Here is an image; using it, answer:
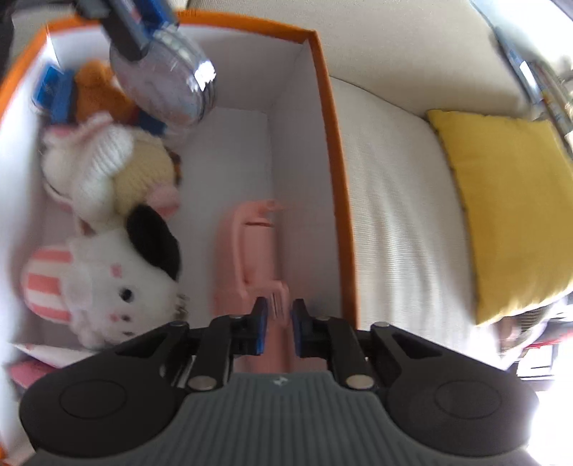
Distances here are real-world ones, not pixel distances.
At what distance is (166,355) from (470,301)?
482mm

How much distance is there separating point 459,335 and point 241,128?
435 millimetres

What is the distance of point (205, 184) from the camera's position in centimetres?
21.9

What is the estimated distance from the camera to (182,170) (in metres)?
0.213

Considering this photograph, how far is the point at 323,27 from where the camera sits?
0.978ft

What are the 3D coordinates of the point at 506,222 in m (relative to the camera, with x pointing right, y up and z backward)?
(0.412, 0.038, -0.369)

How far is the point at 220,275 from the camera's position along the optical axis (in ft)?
0.670

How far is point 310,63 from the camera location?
16.5cm

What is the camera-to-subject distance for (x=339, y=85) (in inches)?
14.82

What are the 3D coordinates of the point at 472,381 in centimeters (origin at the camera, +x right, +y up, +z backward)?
(4.8, -3.6, -4.9)

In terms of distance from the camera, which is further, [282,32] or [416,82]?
[416,82]

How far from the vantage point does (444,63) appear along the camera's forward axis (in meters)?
0.358

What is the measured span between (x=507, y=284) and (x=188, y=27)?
57.0 cm

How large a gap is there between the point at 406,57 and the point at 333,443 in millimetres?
522

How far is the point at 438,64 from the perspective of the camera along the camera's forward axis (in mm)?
360

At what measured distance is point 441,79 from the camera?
39.0 centimetres

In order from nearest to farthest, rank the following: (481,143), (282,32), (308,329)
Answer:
(308,329) < (282,32) < (481,143)

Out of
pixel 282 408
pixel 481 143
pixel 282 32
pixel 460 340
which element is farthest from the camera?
pixel 481 143

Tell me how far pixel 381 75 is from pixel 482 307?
45.4 cm

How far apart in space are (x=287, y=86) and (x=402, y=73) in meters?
0.319

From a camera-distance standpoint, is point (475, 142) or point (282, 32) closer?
point (282, 32)

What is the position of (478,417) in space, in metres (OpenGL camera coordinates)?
(0.042, -0.038, -0.037)
